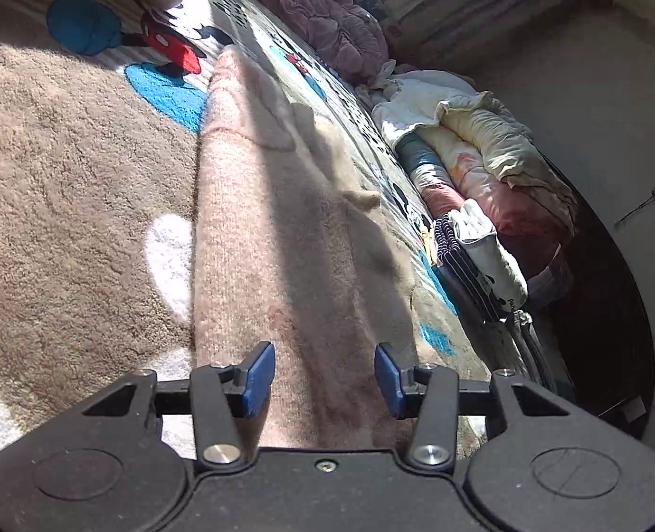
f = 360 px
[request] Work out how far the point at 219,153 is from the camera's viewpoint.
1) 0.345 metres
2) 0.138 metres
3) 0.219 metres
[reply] 3) 0.219 metres
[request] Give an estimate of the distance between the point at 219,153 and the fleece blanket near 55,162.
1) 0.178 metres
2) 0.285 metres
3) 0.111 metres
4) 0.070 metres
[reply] 3) 0.111 metres
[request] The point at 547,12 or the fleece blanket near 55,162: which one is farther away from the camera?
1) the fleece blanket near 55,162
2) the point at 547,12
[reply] 2) the point at 547,12
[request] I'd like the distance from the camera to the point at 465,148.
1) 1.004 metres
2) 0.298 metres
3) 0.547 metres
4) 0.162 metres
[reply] 1) 1.004 metres
